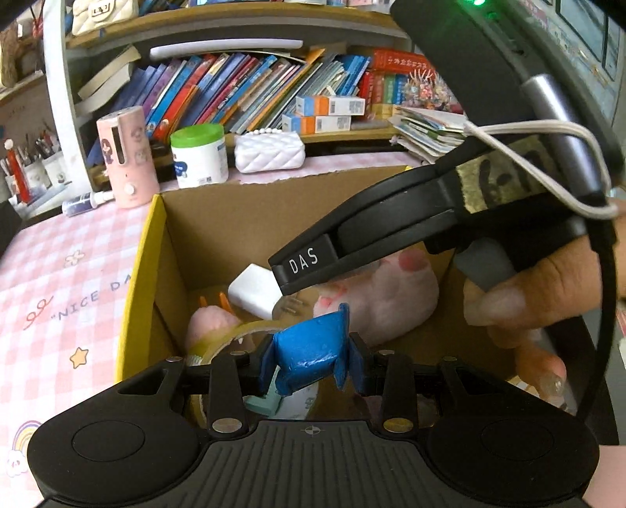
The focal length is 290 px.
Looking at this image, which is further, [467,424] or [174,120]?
[174,120]

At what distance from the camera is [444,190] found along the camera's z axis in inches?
3.41

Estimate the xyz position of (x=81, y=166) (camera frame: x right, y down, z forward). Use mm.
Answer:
(-431, -192, 388)

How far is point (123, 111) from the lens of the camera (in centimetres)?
33.9

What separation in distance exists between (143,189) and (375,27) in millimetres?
603

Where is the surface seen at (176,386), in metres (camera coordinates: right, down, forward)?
(-0.041, 0.034, 0.075)

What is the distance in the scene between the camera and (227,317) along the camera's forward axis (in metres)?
0.196

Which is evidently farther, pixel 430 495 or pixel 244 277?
pixel 244 277

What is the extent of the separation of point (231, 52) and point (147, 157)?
0.277m

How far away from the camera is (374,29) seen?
0.501 metres

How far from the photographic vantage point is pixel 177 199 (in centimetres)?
22.1

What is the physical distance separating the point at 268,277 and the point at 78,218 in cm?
42.0

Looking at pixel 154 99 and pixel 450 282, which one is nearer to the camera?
pixel 450 282

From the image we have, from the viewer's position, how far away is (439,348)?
24.0 cm

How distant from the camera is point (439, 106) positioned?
2.091 feet

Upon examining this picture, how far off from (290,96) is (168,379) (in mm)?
624

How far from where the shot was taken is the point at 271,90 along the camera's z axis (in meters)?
0.529

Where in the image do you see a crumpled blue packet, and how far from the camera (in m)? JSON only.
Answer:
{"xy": [311, 354], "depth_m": 0.127}

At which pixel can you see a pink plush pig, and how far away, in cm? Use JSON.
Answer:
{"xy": [387, 297], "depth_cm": 21.6}

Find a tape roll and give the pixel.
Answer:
(219,344)
